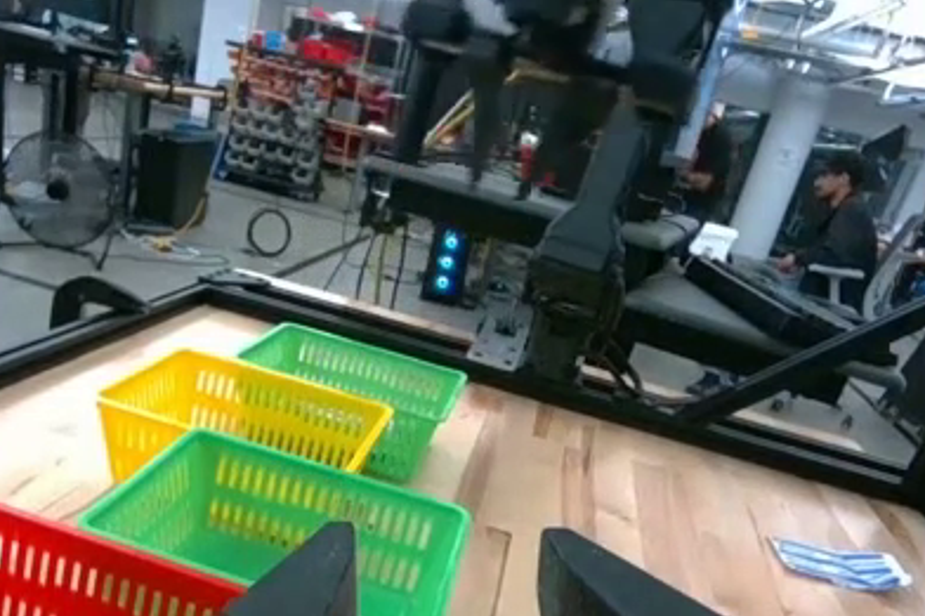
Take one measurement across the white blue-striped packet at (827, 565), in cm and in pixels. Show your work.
Real size ≈ 10.1 cm
Edge pixels: (779, 559), (910, 577)
Size in the image = √((910 - 779)² + (577 - 559)²) = 132 px
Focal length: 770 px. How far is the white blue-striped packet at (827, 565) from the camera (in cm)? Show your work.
Depth = focal length × real size / size in the image = 770 × 10.1 / 132 = 58.9 cm
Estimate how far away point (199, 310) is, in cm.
80.3
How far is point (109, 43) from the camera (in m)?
3.25
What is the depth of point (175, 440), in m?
0.43
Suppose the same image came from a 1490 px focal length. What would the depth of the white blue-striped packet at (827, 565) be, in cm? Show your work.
Depth = focal length × real size / size in the image = 1490 × 10.1 / 132 = 114.0 cm
